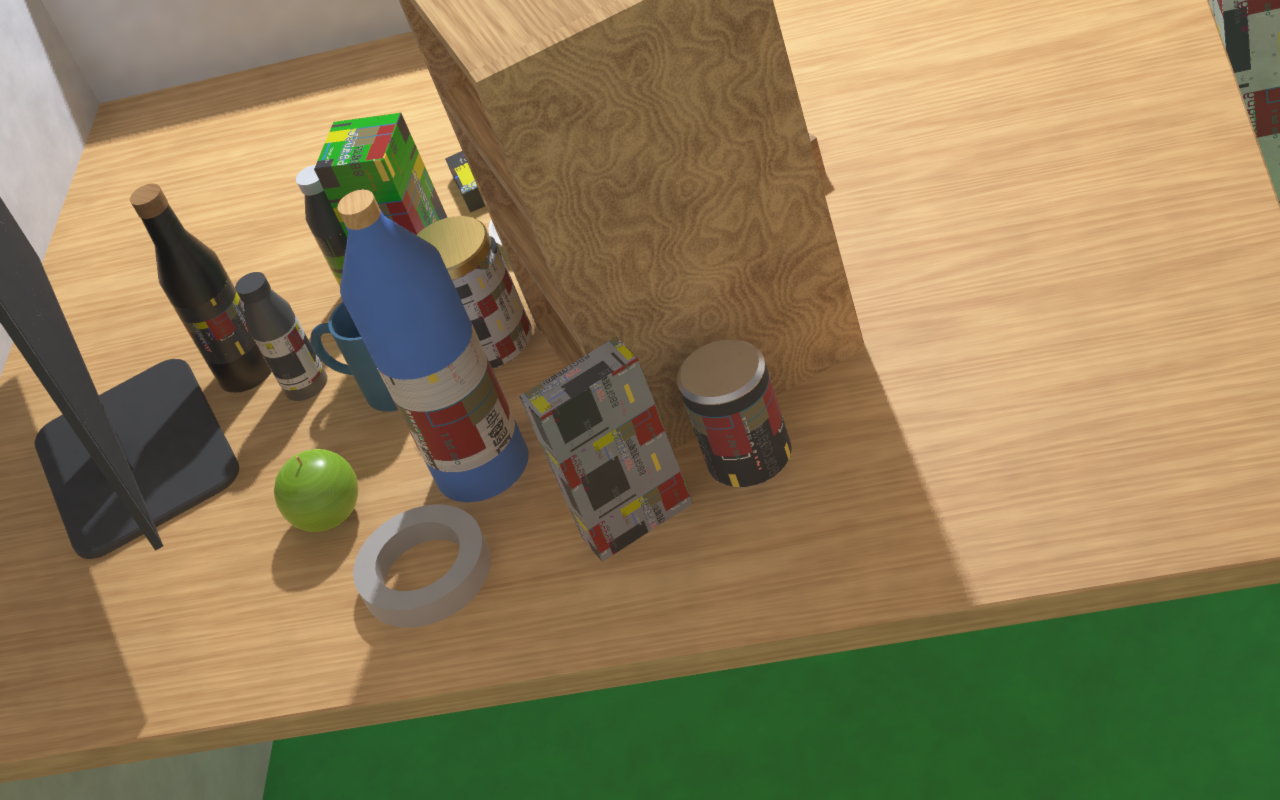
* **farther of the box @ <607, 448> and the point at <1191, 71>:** the point at <1191, 71>
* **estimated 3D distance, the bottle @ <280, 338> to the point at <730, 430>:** 1.6 ft
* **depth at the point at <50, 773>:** 5.4 ft
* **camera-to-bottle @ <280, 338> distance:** 6.0 ft
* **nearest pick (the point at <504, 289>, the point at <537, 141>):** the point at <537, 141>
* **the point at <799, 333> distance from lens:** 5.5 ft
